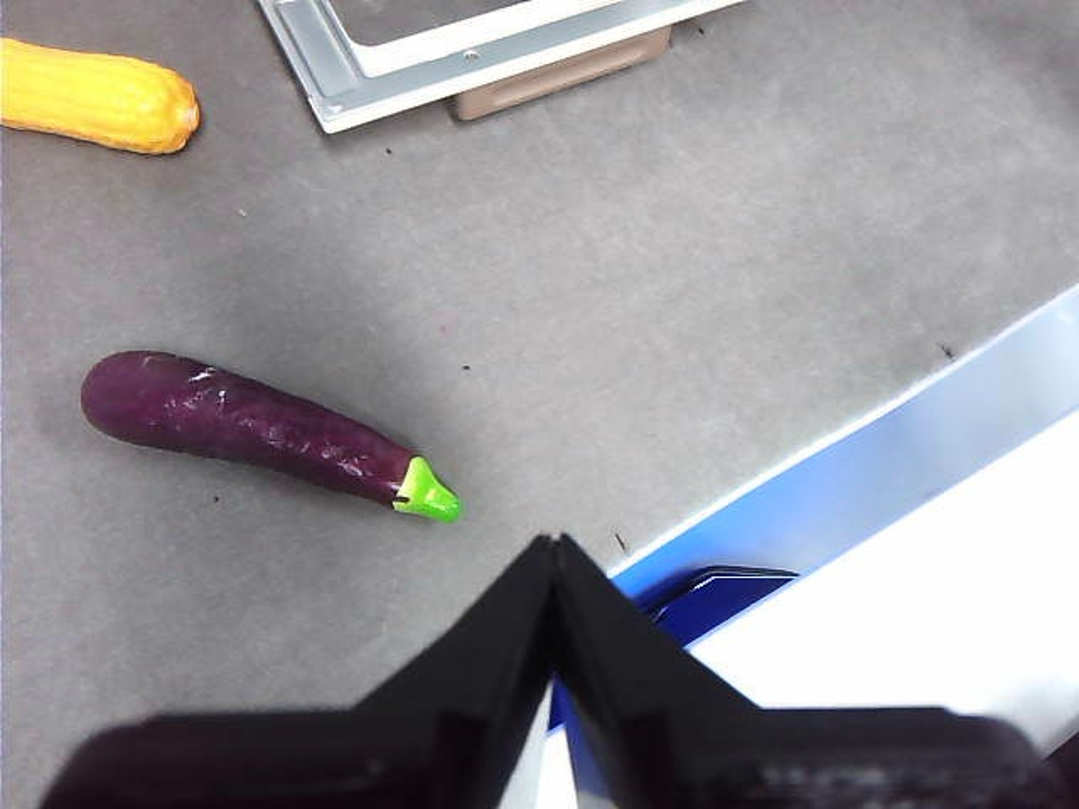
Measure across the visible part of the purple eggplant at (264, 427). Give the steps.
Actual size ≈ 15.3 cm
Edge pixels: (83, 381), (432, 470)
Apparent size = √((432 − 83)² + (470 − 381)²) = 360 px
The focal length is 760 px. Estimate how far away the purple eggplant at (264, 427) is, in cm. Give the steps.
Distance = focal length × actual size ÷ apparent size = 760 × 15.3 ÷ 360 = 32.3 cm
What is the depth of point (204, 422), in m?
0.319
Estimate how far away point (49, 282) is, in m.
0.378
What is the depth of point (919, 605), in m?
0.395
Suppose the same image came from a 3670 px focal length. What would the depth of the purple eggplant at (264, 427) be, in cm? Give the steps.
Distance = focal length × actual size ÷ apparent size = 3670 × 15.3 ÷ 360 = 156.0 cm
